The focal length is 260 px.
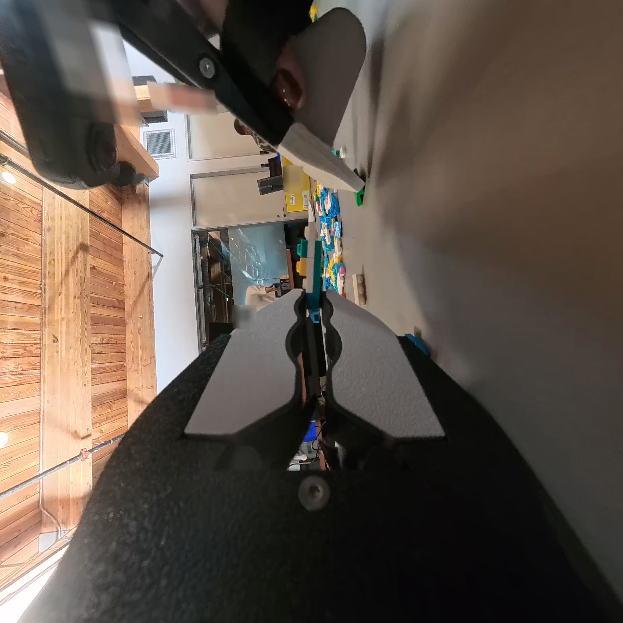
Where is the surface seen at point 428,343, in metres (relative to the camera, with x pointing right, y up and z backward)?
(0.046, -0.012, -0.101)

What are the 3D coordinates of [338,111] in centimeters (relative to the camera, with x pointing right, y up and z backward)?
(1.3, 9.6, -12.6)

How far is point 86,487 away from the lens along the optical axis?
2.549m

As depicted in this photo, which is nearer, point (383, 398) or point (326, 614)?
point (326, 614)

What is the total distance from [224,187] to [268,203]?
2.560ft

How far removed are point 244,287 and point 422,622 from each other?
432.9cm

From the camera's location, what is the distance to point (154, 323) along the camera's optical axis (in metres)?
4.033

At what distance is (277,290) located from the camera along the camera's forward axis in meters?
2.828

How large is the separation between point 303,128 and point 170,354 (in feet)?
14.686

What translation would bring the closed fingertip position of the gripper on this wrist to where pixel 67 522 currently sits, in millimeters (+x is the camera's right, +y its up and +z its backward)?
(-2306, -2008, -2328)

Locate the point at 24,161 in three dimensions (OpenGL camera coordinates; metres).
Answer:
(-2.962, 1.545, -2.697)

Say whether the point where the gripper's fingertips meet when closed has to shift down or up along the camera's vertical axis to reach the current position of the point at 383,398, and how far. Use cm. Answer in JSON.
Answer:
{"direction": "down", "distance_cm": 3.3}

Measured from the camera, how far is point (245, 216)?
4.315 meters

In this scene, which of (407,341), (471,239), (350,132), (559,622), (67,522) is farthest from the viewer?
(67,522)

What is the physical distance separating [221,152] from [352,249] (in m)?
5.180

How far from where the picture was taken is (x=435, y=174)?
0.084 meters

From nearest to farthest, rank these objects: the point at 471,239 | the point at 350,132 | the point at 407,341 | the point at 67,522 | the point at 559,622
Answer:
the point at 559,622
the point at 471,239
the point at 407,341
the point at 350,132
the point at 67,522

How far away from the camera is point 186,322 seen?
159.64 inches

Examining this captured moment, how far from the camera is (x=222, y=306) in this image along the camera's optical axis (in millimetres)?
4179

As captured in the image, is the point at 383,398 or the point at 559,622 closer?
the point at 559,622

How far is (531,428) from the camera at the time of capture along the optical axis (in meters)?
0.058

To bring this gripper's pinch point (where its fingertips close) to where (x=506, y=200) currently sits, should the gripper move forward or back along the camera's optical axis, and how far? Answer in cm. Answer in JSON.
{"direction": "back", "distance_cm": 8.6}

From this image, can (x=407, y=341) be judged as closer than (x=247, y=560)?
No

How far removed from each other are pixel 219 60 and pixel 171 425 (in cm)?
13.1

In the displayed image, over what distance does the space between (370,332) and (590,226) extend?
6.3cm

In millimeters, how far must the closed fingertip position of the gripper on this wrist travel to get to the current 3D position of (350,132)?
128

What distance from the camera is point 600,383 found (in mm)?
43
